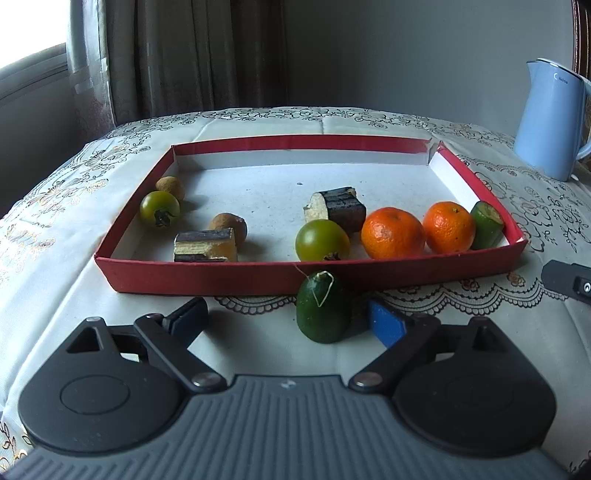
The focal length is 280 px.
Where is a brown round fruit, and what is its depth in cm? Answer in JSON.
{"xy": [224, 220], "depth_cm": 18.2}
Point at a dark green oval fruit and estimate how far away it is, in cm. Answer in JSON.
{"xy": [323, 304], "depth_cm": 12.6}
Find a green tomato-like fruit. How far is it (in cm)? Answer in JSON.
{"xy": [321, 239], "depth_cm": 16.1}
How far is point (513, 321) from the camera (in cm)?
13.6
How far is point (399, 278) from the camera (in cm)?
15.5
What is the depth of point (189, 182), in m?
0.277
